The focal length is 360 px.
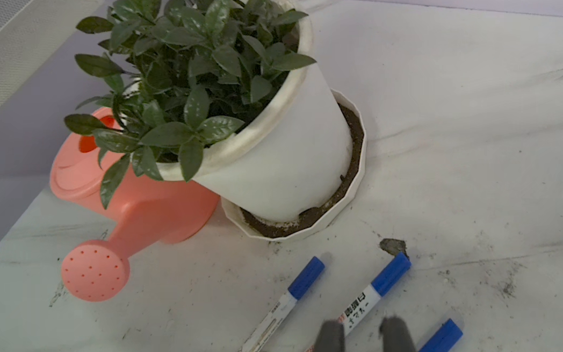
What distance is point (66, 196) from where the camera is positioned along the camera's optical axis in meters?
0.348

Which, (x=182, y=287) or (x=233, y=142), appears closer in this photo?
(x=233, y=142)

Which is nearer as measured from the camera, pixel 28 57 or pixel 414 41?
pixel 414 41

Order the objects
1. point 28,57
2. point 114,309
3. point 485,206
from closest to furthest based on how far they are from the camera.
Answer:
point 485,206, point 114,309, point 28,57

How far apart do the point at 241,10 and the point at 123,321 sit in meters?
0.312

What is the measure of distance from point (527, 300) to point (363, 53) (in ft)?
0.965

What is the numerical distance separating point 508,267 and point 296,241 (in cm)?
18.5

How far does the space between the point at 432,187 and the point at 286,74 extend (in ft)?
0.526

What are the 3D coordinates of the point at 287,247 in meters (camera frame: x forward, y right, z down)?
(0.356, 0.010, 0.061)

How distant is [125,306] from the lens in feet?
1.404

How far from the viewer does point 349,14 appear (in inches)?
17.91

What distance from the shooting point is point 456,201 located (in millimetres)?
287

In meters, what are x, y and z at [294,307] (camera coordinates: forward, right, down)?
(0.329, 0.015, 0.104)

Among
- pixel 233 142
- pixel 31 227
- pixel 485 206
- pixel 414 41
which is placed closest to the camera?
pixel 233 142

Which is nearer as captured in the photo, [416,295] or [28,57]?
[416,295]

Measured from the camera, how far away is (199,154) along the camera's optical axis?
0.739 ft

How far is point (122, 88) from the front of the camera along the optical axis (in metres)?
0.256

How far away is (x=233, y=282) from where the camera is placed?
372 millimetres

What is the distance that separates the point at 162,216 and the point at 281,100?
6.98 inches

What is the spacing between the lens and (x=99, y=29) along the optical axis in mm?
274

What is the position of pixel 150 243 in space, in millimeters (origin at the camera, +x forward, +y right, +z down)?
(357, -109, 53)

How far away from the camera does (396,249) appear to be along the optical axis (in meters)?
0.299

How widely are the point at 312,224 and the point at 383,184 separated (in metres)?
0.076
